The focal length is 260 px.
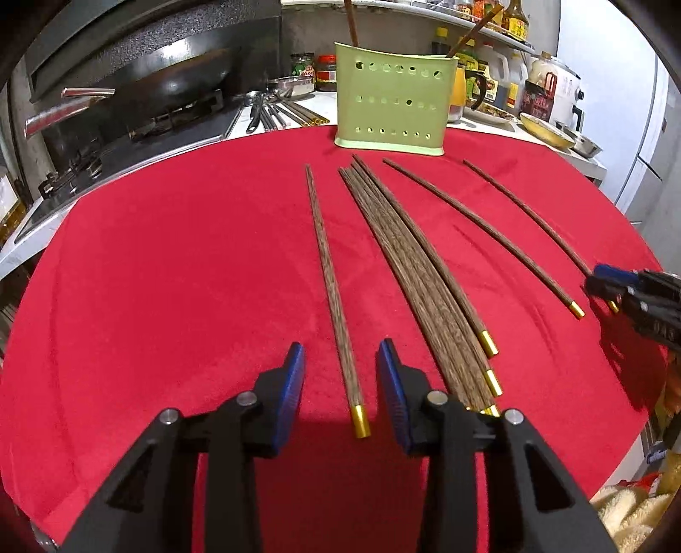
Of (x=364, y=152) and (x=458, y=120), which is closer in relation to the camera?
(x=364, y=152)

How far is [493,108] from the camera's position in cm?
45.9

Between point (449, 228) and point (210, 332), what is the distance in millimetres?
188

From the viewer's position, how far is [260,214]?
203 mm

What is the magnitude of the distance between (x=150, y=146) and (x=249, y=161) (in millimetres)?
305

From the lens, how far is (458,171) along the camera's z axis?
0.262 m

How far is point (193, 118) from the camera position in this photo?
0.417 metres

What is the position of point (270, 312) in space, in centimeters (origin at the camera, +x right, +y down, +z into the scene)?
(-4.0, 1.5, 14.7)

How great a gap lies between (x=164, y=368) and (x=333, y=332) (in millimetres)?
102

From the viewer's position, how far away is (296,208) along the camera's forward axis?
0.679 feet

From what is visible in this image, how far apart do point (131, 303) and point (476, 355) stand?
23.0 cm

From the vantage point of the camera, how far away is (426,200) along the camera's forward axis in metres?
0.218

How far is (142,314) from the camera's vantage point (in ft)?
0.469

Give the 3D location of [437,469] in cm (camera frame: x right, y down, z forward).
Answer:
(2.2, 4.2, 4.6)

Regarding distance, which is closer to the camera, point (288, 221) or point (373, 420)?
point (373, 420)

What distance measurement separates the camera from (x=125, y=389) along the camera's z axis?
11.1 centimetres

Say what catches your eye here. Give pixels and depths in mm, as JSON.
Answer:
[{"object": "green perforated holder", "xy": [394, 100], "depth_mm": 237}, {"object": "red tablecloth", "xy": [170, 277], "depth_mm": 163}, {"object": "single chopstick", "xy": [328, 272], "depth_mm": 160}]

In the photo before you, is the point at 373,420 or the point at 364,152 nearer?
the point at 373,420
